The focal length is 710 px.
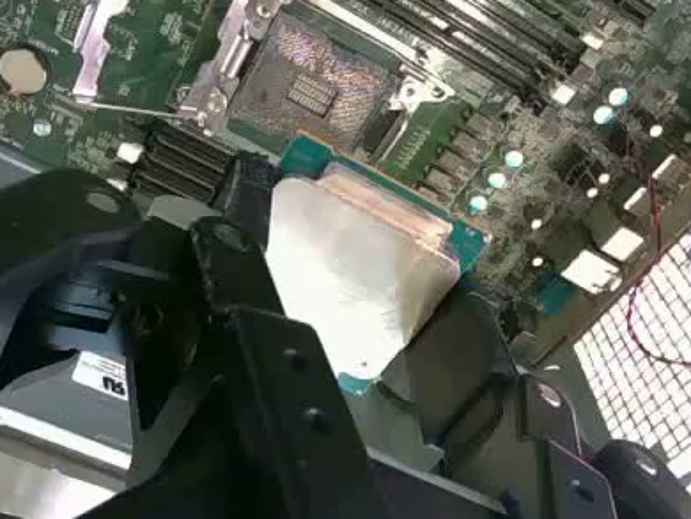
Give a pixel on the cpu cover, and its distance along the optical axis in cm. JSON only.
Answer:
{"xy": [100, 30], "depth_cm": 24.6}

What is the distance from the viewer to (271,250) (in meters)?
0.140

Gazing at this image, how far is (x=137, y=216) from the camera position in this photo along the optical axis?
0.338 ft

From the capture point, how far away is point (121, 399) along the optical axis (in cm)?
24.9

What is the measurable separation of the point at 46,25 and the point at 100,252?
234 mm

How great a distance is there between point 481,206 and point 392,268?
197 millimetres

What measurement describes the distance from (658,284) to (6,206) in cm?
28.5

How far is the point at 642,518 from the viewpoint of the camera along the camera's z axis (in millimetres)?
106

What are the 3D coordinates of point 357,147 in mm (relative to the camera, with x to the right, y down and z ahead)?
(5, -50, 320)

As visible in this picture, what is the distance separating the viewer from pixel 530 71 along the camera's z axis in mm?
301

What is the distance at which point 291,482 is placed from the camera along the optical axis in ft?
0.221

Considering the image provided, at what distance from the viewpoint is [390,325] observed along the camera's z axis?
151 mm

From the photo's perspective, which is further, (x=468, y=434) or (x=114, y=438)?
(x=114, y=438)

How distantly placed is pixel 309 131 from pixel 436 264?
0.604 feet

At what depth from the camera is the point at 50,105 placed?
30.7 centimetres

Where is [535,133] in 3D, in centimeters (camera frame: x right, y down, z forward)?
(8.5, -5.6, 32.1)

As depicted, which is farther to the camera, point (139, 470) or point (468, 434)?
point (468, 434)

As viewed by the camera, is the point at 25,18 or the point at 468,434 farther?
the point at 25,18
